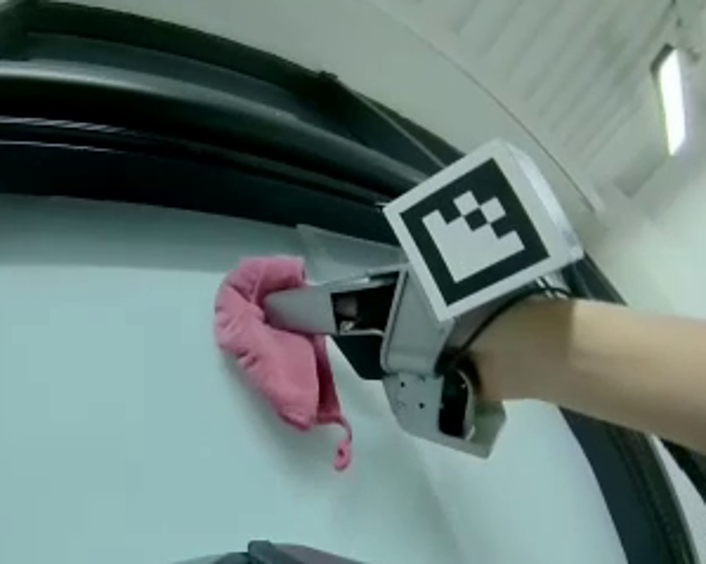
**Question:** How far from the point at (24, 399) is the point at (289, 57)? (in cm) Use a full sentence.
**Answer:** The direct distance between the point at (289, 57) and the point at (24, 399) works out to 126.7 cm.

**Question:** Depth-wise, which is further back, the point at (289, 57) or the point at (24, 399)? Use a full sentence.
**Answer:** Of the two, the point at (289, 57) and the point at (24, 399), the farther is the point at (289, 57).

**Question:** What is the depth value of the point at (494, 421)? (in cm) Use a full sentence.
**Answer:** As far as I can tell, the point at (494, 421) is 22.4 cm from the camera.

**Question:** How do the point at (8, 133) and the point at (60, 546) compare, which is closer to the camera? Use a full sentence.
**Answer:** Between the point at (8, 133) and the point at (60, 546), the lens is nearest to the point at (60, 546).

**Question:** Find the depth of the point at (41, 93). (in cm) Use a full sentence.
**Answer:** The point at (41, 93) sits 21.0 cm from the camera.

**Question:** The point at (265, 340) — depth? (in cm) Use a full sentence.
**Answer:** The point at (265, 340) is at a depth of 24.3 cm.

